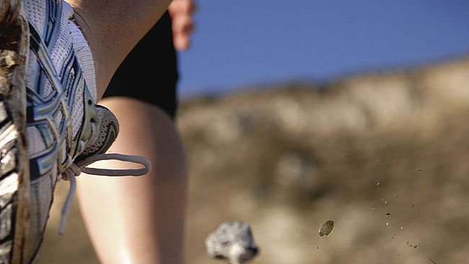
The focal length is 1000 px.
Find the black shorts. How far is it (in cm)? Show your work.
Pixel: (150, 69)
Endpoints: (140, 100), (167, 13)
Size in the image = √((167 - 140)² + (100 - 13)²) = 91 px
True size ≈ 10.8 cm
Depth = focal length · true size / size in the image = 1000 · 10.8 / 91 = 118.7 cm
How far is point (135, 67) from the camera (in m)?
1.161
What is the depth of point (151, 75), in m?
1.180
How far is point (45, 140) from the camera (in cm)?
82.6
